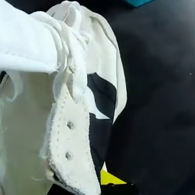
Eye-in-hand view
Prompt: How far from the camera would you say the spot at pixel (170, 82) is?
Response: 23.6 centimetres

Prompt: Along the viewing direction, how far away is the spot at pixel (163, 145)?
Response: 20.9 centimetres

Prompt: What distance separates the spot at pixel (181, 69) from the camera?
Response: 24.4 centimetres

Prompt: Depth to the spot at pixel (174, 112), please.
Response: 22.3 centimetres

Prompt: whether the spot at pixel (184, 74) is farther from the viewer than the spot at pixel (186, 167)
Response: yes

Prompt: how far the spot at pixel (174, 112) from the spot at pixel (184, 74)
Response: 8.8 centimetres

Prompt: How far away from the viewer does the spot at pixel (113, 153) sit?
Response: 20.3 centimetres

